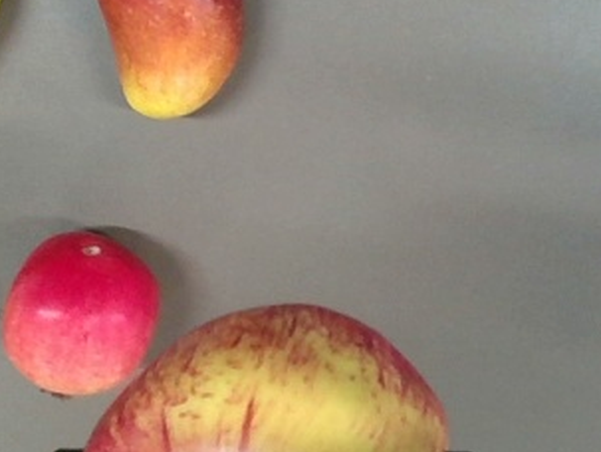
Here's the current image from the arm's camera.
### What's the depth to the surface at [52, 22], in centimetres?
Roughly 38.5 cm.

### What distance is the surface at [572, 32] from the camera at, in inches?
The depth is 15.2 in.

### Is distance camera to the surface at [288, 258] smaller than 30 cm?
no

